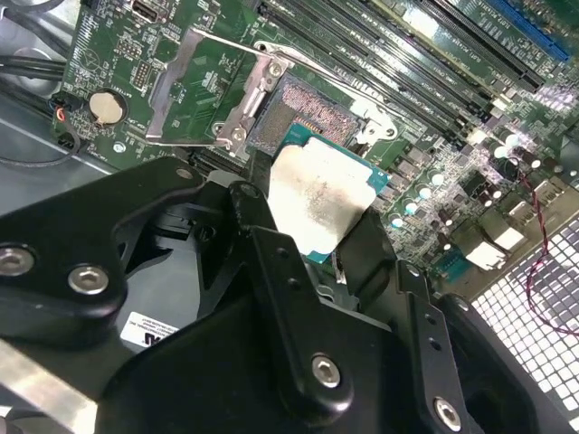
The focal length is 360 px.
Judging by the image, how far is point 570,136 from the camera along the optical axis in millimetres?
228

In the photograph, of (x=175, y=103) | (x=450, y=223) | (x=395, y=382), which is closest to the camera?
(x=395, y=382)

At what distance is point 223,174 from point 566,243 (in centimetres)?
21.5

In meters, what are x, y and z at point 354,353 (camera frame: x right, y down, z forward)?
(0.015, 0.030, 0.079)

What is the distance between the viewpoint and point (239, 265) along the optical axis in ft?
0.29

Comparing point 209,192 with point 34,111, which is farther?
point 34,111

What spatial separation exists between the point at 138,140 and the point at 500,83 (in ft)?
0.75

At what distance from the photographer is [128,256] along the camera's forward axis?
0.09m

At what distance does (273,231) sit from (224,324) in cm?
3.0

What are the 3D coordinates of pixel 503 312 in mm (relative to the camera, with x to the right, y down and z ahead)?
(141, 64, 232)

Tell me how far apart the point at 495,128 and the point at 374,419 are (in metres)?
0.22

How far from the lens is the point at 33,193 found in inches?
7.75

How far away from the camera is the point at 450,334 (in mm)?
106

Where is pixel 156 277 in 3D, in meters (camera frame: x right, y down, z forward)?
(-0.074, 0.035, 0.201)

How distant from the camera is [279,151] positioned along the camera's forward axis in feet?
0.44

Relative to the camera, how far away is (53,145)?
0.23m

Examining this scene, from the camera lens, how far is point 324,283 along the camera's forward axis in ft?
0.93

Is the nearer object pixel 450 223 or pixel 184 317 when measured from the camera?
pixel 184 317

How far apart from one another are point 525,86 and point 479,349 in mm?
177

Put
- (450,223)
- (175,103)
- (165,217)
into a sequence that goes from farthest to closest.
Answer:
(450,223) → (175,103) → (165,217)

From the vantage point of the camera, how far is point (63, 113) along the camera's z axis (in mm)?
210

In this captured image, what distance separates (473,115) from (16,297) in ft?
0.76

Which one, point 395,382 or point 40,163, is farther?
point 40,163
